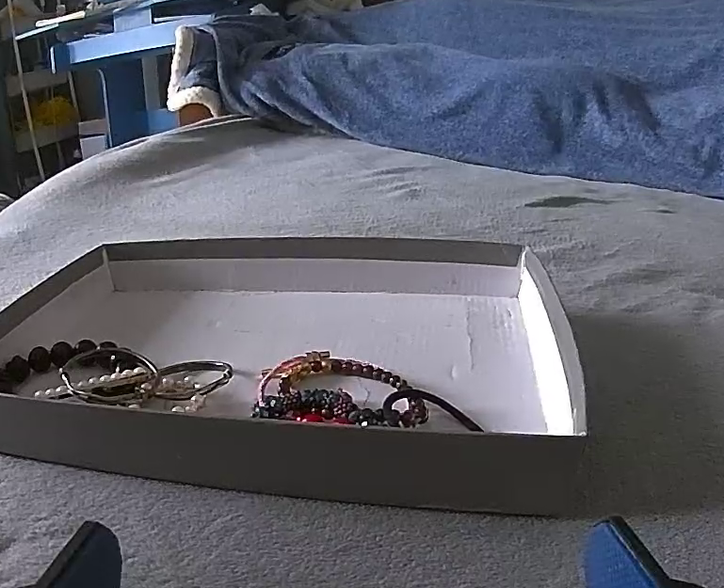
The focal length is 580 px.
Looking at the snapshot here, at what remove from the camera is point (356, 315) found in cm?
34.0

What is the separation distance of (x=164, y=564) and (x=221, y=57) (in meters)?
1.038

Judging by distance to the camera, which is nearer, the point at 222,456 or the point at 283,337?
the point at 222,456

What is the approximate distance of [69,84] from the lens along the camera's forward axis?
2.023 m

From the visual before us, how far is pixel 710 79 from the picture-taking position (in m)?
0.808

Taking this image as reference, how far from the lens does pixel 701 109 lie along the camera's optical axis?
2.605 feet

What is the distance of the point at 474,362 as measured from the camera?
0.288 m

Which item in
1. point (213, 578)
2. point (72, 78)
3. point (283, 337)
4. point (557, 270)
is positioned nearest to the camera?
point (213, 578)

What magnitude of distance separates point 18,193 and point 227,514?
2.116 metres

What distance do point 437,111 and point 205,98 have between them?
0.432 metres

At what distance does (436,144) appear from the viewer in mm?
945

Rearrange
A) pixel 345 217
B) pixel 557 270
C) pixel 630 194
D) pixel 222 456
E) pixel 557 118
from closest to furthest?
1. pixel 222 456
2. pixel 557 270
3. pixel 345 217
4. pixel 630 194
5. pixel 557 118

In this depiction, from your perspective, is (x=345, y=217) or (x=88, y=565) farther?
(x=345, y=217)

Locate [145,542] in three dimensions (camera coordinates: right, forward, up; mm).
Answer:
(-77, 181, -86)

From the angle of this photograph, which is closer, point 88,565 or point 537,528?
point 88,565

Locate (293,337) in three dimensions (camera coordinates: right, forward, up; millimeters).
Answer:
(-38, 322, -24)

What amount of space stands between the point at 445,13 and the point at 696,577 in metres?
1.205

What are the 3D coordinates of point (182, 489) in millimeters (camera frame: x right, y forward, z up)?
(-70, 208, -75)

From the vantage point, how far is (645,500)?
19.6 cm

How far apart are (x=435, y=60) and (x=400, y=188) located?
470 millimetres

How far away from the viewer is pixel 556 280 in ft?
1.331

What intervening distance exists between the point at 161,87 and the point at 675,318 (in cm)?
205.8

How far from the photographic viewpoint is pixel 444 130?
0.939 metres
